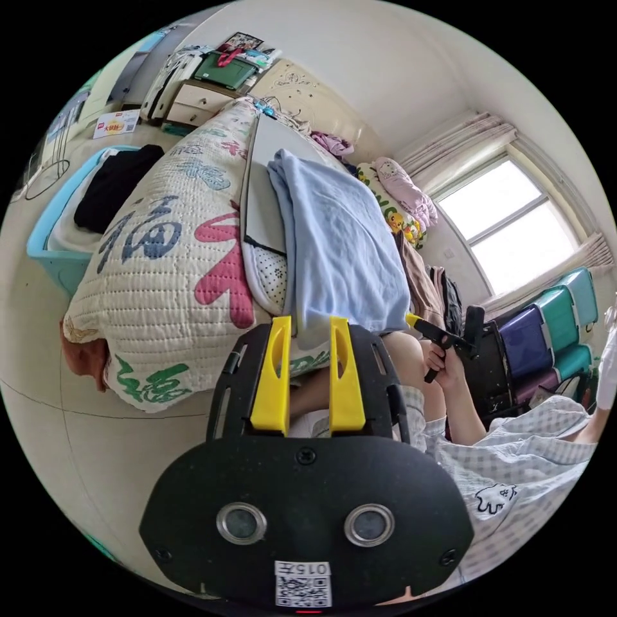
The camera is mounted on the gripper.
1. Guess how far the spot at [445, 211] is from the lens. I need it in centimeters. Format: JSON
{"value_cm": 163.7}
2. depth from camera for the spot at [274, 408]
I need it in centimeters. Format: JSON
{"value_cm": 6.5}
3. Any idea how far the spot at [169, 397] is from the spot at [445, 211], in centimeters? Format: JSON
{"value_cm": 271.5}
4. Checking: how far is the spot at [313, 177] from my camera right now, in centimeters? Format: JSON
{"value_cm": 26.8}
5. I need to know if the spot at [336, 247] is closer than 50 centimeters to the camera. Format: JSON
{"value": true}
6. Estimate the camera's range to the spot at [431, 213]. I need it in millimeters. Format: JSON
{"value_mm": 1296}
